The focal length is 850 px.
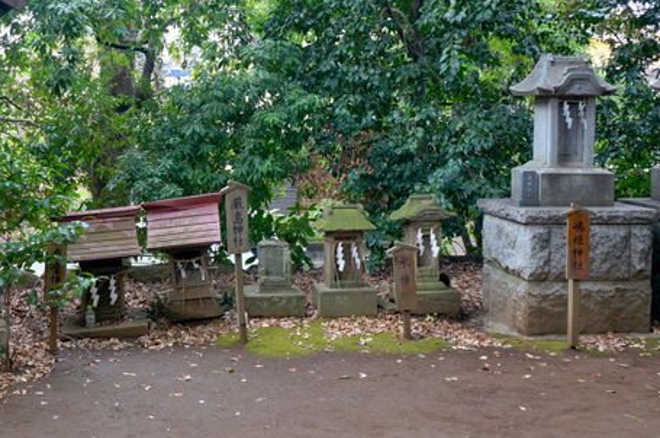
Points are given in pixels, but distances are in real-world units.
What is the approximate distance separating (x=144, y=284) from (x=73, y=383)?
4.68m

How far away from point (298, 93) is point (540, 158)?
3.44 meters

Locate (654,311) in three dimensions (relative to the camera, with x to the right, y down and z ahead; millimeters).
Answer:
(3487, 968, 9902)

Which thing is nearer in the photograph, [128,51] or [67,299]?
[67,299]

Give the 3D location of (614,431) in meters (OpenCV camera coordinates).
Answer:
(2.00, 1.50, 6.55)

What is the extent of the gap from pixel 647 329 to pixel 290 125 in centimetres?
506

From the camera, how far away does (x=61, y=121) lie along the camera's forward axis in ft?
37.3

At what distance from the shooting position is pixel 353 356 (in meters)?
8.49

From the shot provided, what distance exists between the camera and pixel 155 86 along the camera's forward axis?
1348 centimetres

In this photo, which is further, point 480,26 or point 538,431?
point 480,26

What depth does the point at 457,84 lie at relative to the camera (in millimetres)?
11702

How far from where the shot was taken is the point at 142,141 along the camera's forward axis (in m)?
11.8

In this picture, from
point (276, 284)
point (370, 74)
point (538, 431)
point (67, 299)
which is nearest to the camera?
point (538, 431)

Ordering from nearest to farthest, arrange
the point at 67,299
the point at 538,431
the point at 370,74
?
the point at 538,431 → the point at 67,299 → the point at 370,74

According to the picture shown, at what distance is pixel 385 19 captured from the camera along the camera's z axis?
40.6 ft

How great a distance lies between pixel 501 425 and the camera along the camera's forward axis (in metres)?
6.63

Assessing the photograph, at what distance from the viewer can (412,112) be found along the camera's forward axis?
12.2m

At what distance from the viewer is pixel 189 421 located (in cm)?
653

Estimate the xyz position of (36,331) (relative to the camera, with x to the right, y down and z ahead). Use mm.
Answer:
(-3227, 1237, 9221)

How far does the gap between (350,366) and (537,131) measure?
351cm

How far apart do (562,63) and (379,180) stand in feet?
11.6

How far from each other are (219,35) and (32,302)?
19.9 feet
